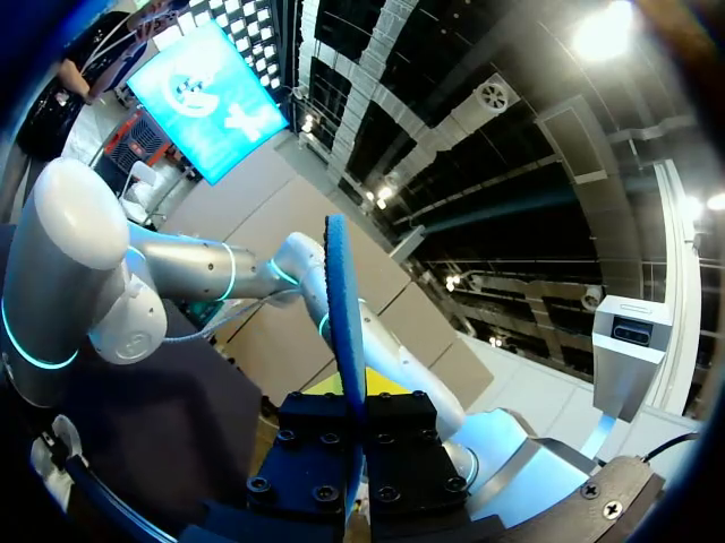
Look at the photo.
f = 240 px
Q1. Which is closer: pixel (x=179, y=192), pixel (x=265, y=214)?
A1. pixel (x=265, y=214)

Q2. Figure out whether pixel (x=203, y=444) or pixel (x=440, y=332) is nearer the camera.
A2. pixel (x=203, y=444)

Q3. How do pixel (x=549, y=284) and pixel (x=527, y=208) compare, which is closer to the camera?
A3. pixel (x=527, y=208)

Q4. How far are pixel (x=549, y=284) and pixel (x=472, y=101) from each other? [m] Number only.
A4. 4.32

